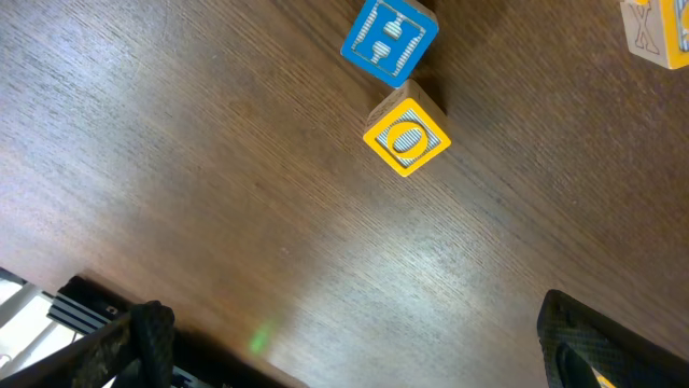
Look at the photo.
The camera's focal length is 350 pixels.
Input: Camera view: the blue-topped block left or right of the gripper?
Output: right
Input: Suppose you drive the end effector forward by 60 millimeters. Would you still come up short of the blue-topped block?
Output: yes
